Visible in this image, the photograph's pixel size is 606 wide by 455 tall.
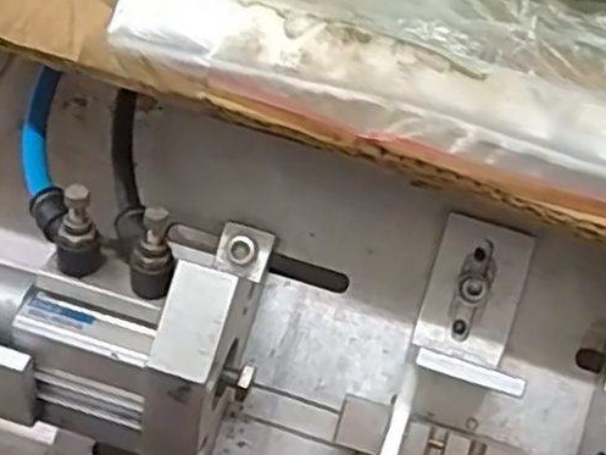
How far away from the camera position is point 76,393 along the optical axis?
291mm

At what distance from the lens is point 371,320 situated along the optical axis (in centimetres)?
32.9

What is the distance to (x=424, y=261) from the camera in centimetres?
33.1

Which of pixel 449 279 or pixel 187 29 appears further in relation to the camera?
pixel 449 279

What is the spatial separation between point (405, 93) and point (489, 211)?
4.04 inches

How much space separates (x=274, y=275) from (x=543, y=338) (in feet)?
0.358

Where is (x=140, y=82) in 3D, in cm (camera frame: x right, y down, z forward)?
(-5.1, -4.6, 26.1)

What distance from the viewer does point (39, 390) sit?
290 mm

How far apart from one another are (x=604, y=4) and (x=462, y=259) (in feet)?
0.352

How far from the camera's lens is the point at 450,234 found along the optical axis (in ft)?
1.063

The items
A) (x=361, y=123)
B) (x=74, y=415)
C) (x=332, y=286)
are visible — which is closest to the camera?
(x=361, y=123)

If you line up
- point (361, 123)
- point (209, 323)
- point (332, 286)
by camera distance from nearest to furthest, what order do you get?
1. point (361, 123)
2. point (209, 323)
3. point (332, 286)

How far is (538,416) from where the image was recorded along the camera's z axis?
12.58 inches

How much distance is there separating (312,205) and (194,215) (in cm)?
5.0

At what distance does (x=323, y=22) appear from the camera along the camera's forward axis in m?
0.253

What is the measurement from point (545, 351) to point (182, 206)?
0.158 meters

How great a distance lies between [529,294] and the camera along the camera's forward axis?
0.324m

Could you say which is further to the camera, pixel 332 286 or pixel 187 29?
pixel 332 286

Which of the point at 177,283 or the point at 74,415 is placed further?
the point at 74,415

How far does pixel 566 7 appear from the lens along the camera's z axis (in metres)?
0.270

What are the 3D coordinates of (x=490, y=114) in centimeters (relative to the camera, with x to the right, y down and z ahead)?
(5.5, -3.3, 23.8)

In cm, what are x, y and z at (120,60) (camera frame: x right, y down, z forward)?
(-5.7, -5.2, 25.8)

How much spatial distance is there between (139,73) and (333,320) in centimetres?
12.7
